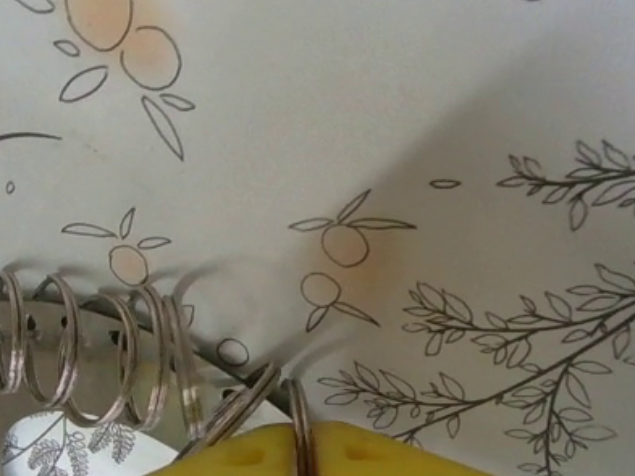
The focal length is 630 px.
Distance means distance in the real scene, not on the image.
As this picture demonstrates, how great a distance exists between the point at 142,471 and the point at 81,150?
0.241 feet

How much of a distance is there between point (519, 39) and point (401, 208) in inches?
0.98

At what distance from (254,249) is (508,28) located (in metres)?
0.046

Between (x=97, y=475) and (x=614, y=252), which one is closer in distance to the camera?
(x=614, y=252)

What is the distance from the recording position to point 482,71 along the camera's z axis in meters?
0.068

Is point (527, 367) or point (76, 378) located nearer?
point (527, 367)

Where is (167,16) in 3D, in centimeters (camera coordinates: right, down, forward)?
(-1.9, -2.9, 8.0)

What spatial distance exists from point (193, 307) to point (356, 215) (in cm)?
3.6

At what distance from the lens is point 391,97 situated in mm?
74

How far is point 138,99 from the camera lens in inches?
3.46

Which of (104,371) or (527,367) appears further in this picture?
(104,371)

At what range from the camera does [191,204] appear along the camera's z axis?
0.093 m

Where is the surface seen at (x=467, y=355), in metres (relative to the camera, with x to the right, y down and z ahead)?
(0.020, 0.016, 0.087)

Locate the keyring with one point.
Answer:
(68, 344)

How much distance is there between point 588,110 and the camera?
0.217ft

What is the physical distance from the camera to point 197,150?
88 mm

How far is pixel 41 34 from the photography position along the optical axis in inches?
3.50

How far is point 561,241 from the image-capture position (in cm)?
7.4
